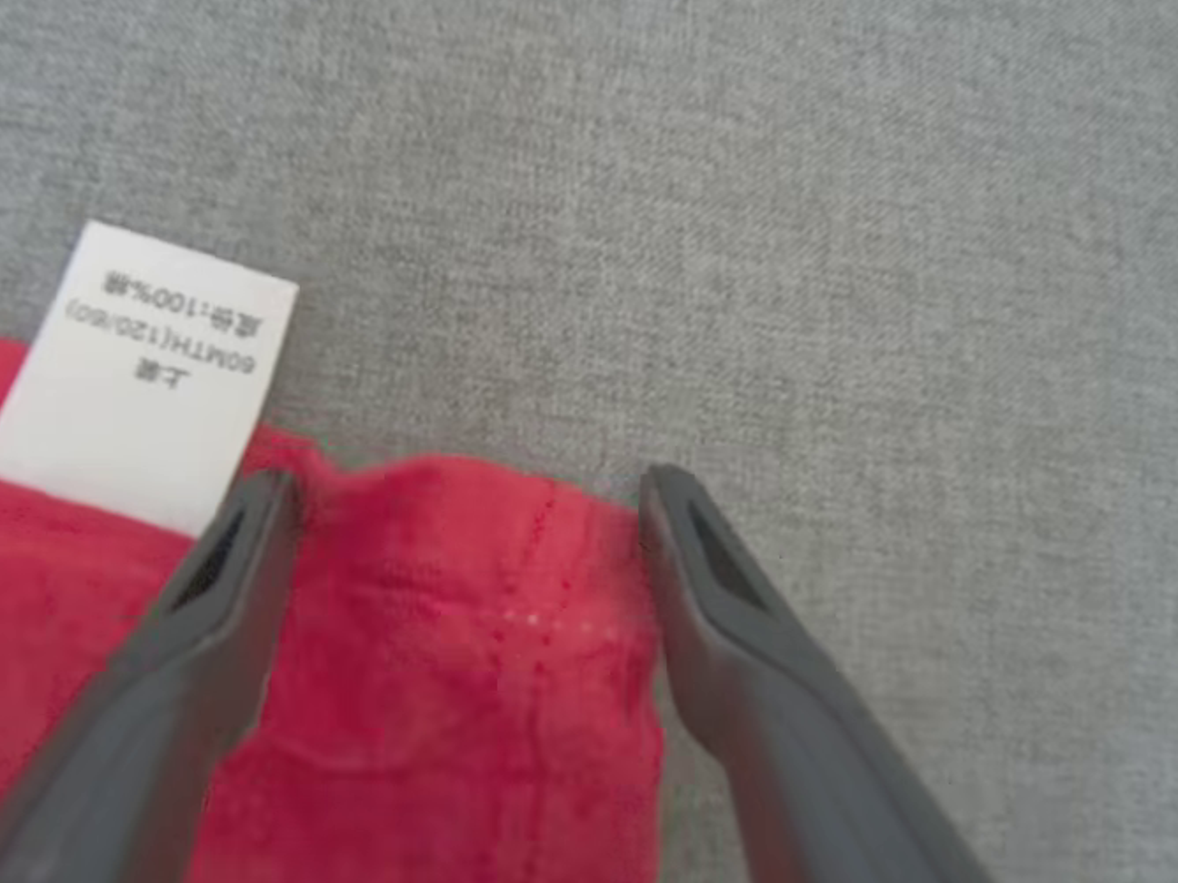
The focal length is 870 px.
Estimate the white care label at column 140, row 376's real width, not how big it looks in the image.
approx. 2.7 cm
